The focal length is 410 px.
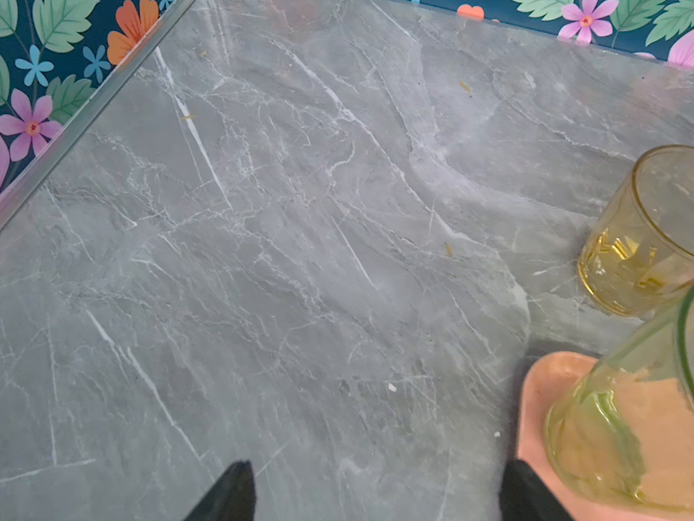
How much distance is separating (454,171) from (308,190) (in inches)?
4.98

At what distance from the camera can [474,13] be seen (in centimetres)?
48.2

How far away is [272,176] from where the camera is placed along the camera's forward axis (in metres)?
0.345

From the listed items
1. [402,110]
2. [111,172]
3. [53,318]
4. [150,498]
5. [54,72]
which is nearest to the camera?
[150,498]

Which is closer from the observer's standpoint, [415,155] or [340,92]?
[415,155]

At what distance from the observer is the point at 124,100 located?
0.385 metres

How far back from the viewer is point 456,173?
0.346 m

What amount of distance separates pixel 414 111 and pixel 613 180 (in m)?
0.189

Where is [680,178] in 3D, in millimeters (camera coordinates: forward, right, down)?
(248, 219, -50)

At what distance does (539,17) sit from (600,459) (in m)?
0.465

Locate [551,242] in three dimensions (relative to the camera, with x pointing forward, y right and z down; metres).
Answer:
(0.315, 0.165, -0.014)

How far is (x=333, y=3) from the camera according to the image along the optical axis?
0.462 meters

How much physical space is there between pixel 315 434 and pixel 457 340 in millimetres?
108

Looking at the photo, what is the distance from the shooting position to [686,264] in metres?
0.209

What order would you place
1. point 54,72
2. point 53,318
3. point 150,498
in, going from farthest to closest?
point 54,72 > point 53,318 > point 150,498

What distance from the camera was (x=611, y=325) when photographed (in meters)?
0.282

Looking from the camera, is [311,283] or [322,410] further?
[311,283]

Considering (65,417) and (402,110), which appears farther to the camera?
(402,110)

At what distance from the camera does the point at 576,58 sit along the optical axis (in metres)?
0.421

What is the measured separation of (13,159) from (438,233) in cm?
39.1

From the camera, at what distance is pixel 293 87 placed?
39.5cm

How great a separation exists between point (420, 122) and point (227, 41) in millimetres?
215

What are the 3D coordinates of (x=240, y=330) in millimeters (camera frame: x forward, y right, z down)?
(284, -70, 44)
